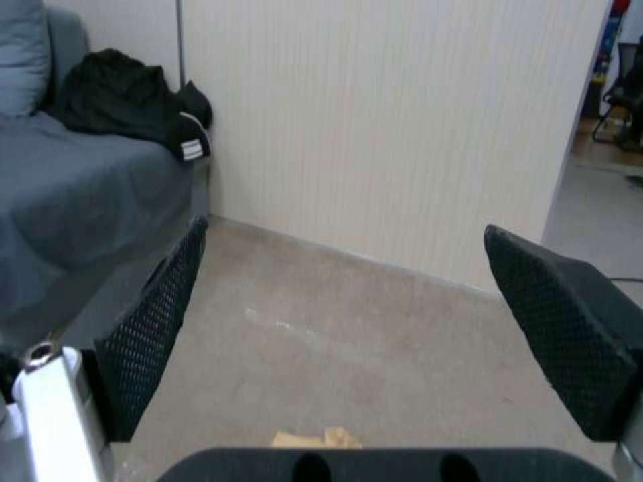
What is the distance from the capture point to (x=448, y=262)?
1160 mm

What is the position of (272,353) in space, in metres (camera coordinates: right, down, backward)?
(-0.128, 0.211, -0.827)

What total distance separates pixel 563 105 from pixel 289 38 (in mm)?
858

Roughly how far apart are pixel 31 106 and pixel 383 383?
1.367 meters

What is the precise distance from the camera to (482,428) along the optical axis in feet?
2.355

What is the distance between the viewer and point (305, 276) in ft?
3.652

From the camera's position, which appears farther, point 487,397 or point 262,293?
point 262,293

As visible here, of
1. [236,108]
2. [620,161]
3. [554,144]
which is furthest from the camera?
[620,161]

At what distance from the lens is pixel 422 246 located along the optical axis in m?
1.172

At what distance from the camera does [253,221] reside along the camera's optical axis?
4.393ft

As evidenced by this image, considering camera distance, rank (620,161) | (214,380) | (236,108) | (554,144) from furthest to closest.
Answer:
(620,161) > (236,108) > (554,144) > (214,380)

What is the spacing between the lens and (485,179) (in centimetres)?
105.8

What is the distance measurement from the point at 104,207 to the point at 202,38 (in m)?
0.615

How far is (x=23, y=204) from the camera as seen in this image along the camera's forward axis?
26.21 inches

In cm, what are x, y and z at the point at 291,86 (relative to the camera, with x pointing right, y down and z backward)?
(-11.2, -41.2, -115.0)

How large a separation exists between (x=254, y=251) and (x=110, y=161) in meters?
0.500

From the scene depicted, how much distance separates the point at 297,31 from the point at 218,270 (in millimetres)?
656

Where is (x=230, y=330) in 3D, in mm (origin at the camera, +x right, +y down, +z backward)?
(-246, 176, -877)

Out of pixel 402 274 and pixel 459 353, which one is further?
pixel 402 274

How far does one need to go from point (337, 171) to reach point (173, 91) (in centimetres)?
68.3

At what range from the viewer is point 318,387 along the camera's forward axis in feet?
2.503

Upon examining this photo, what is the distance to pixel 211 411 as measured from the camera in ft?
2.245
